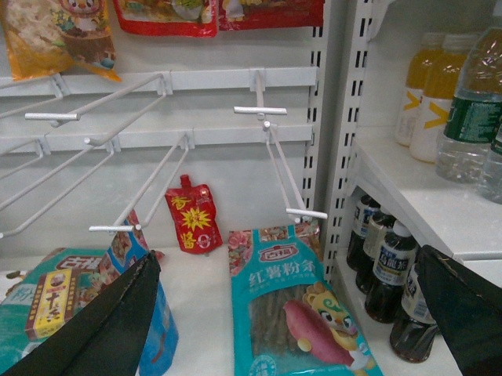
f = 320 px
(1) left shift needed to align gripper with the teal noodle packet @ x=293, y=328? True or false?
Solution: false
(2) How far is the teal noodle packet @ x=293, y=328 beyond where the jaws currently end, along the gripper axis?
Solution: 225 millimeters
